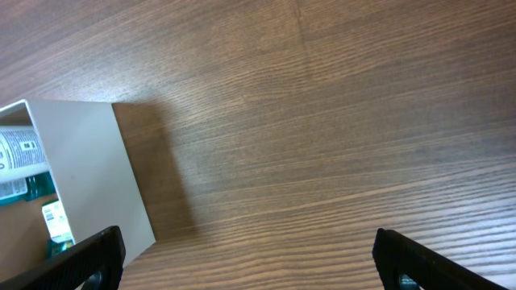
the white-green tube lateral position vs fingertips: 22.5cm to the left
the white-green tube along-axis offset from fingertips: 14.8cm
